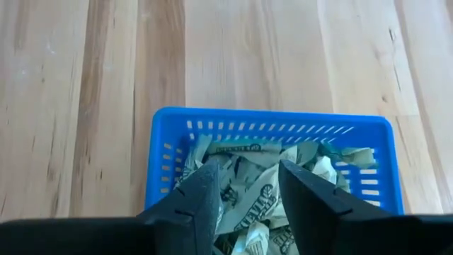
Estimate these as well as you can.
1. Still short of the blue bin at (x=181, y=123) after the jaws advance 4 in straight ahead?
nope
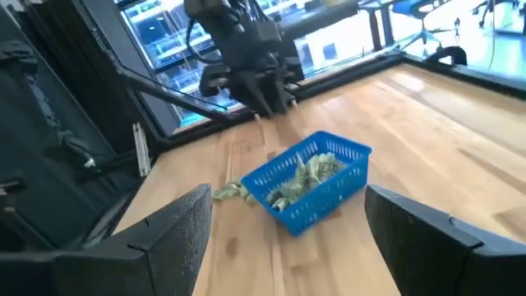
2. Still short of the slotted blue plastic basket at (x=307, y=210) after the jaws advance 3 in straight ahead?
yep
